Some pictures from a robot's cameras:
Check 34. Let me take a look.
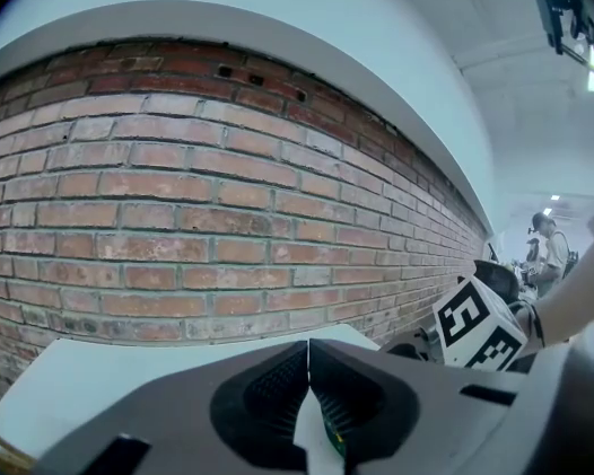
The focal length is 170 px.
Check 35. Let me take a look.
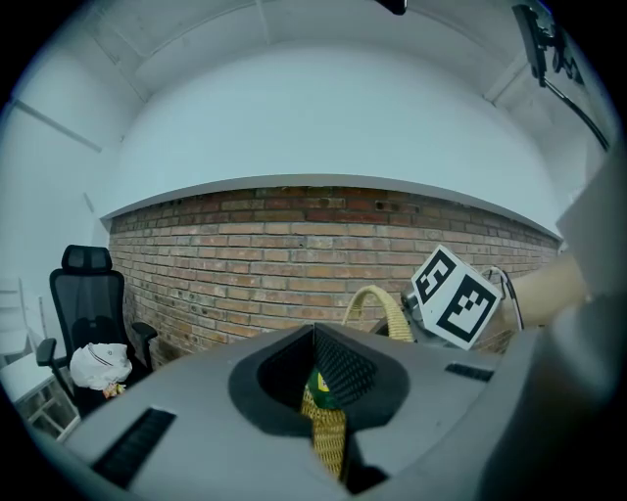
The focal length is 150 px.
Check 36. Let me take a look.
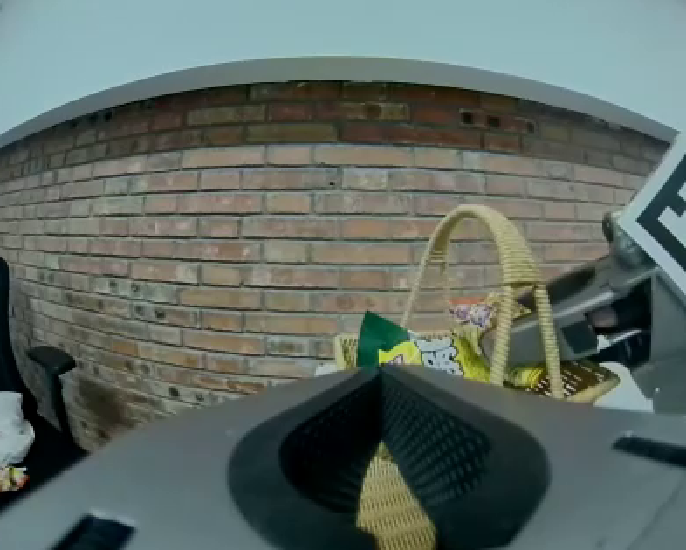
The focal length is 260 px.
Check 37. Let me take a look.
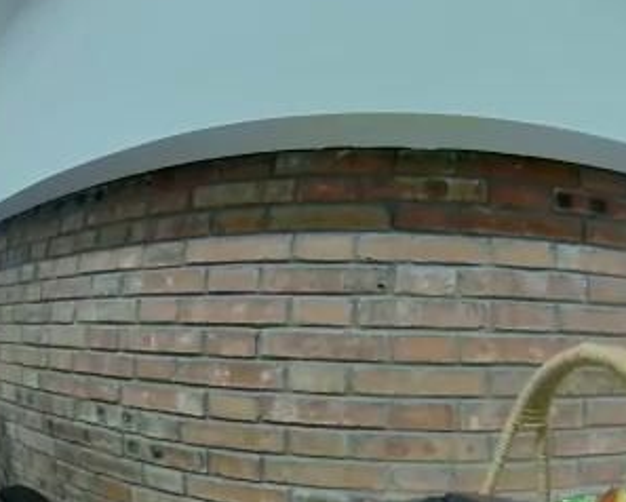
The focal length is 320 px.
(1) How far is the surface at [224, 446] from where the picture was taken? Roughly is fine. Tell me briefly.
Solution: Depth: 568 mm.
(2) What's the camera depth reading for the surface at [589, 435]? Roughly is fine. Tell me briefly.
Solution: Maybe 348 mm.
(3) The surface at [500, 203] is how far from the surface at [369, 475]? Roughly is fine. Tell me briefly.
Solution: 555 mm
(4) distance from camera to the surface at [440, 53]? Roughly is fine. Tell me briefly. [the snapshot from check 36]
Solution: Close to 403 mm.
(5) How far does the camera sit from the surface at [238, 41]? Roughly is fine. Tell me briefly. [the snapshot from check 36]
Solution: Roughly 422 mm from the viewpoint.
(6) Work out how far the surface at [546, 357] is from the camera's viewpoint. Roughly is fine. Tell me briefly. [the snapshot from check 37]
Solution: Roughly 420 mm.
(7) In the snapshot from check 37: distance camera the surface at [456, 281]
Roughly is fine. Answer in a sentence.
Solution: The surface at [456, 281] sits about 512 mm away.
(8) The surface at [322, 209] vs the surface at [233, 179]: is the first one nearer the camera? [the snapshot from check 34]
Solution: nope
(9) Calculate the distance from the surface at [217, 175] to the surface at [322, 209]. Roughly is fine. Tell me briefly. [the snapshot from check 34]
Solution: About 256 mm, straight-line.
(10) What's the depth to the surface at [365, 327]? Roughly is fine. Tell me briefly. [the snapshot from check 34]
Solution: Close to 548 mm.
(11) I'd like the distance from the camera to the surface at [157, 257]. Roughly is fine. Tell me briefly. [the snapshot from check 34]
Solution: Close to 281 mm.
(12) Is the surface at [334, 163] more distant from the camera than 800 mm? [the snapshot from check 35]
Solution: nope
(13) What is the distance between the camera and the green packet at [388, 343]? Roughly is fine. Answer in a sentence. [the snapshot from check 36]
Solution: The camera is 225 mm from the green packet at [388, 343].
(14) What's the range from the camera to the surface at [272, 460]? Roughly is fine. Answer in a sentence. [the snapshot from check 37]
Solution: The surface at [272, 460] sits about 529 mm away.
